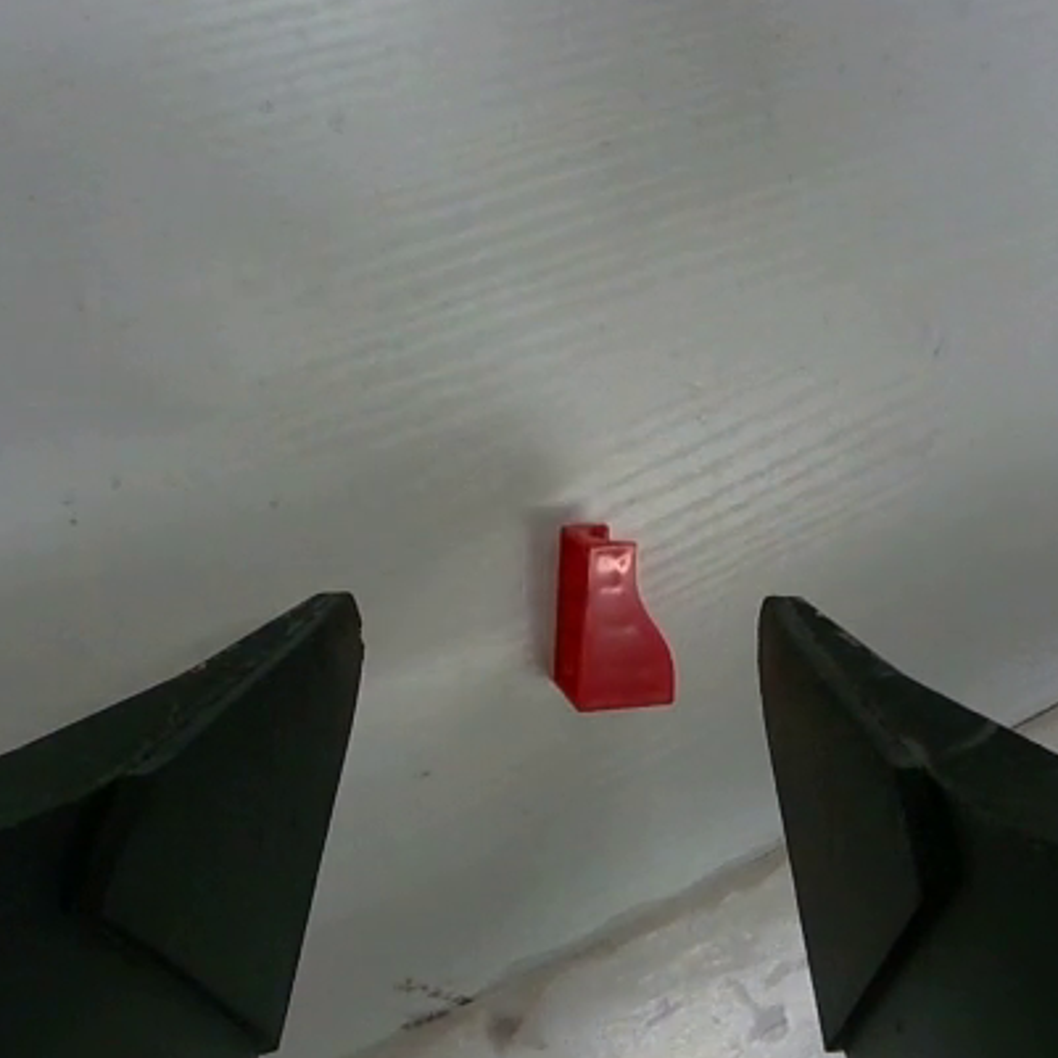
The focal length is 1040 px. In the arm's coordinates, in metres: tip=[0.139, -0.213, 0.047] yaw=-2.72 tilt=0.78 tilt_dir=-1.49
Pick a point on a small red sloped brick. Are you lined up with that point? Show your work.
Small red sloped brick: at (613, 623)
Where the gripper would land if lowered straight down: (503, 554)
Error right in the image ≈ 0.017 m
Error up in the image ≈ -0.011 m
Image right, in the arm's axes = (cos(yaw), sin(yaw)) = (cos(-2.72), sin(-2.72)) = (-0.912, -0.409)
Image up, in the arm's axes = (-sin(yaw), cos(yaw)) = (0.409, -0.912)
Move = error right × image right + error up × image up = 0.017 × (-0.912, -0.409) + (-0.011) × (0.409, -0.912) = (-0.020, 0.003) m
Target = tip + move = (0.139, -0.213) + (-0.020, 0.003) = (0.119, -0.210) m
Distance to move = √((-0.020)² + 0.003²) = 0.02022 m
Lined up (within 0.02 m)? 0.02022 ≥ 0.02, so no
